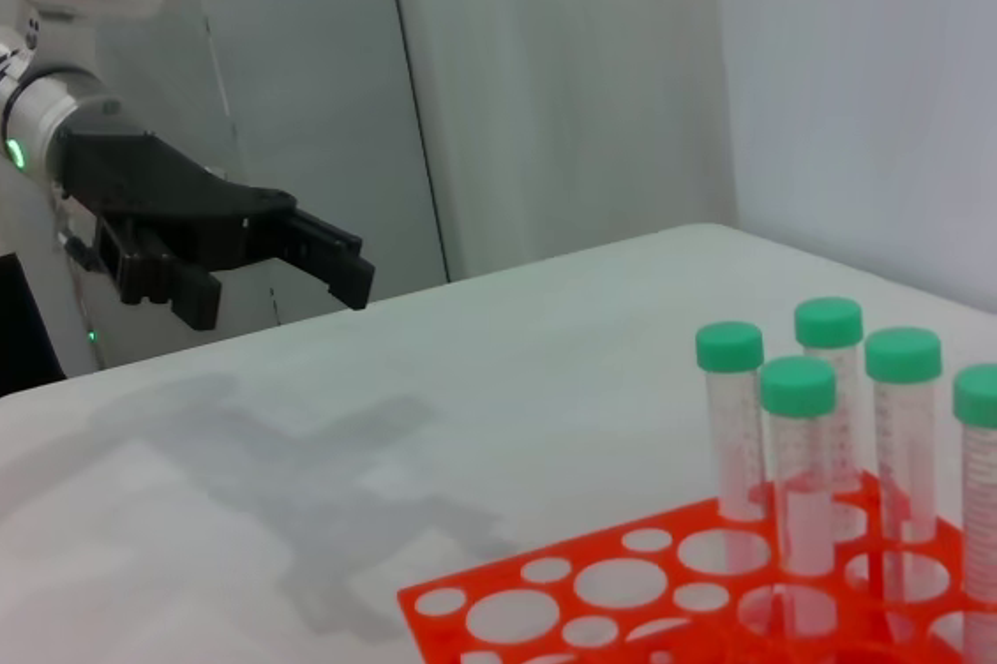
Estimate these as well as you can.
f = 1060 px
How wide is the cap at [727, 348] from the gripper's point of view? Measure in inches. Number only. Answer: 0.7
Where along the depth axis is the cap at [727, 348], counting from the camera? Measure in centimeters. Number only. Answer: 30.8
